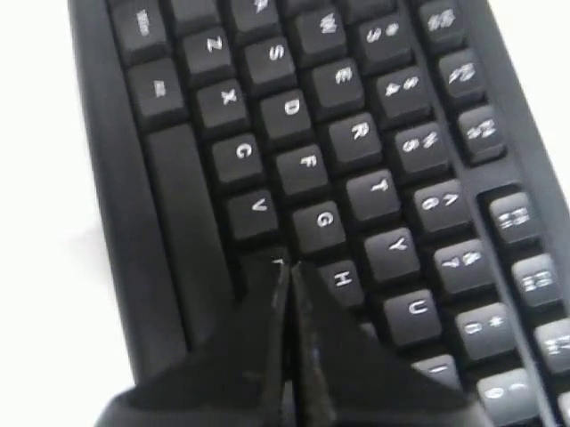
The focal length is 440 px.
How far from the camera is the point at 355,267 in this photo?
0.134m

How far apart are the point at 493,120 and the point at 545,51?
0.053m

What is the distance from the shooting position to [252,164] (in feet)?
0.455

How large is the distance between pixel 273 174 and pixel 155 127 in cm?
4.3

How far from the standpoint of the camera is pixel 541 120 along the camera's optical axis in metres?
0.161

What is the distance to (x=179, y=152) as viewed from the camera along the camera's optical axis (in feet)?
0.464

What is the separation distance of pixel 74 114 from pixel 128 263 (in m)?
0.063

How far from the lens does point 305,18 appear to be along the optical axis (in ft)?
0.476

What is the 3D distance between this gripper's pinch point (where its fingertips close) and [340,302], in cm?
1.9

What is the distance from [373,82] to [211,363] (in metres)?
0.104

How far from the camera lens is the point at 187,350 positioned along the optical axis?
0.134 meters

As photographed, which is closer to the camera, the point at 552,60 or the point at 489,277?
the point at 489,277

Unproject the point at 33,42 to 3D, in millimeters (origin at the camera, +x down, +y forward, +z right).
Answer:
(-58, 168, -95)

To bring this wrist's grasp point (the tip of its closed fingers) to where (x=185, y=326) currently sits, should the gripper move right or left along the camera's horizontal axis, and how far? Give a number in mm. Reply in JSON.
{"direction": "left", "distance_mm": 32}

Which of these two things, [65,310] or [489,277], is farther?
[65,310]

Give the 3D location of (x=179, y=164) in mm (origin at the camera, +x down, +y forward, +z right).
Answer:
(-10, 141, -34)

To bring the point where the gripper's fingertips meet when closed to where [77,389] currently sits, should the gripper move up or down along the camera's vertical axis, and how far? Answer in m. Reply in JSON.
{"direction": "down", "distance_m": 0.031}

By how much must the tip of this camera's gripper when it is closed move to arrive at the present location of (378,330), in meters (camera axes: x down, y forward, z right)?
(0.007, 0.011, 0.027)

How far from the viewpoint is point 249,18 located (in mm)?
146

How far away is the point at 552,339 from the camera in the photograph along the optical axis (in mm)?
127

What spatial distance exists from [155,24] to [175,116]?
0.107ft

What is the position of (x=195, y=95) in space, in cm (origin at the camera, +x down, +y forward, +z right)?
(-3.3, 14.4, -2.9)

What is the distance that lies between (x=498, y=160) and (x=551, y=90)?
0.162 ft

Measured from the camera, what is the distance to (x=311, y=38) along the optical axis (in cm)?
14.4
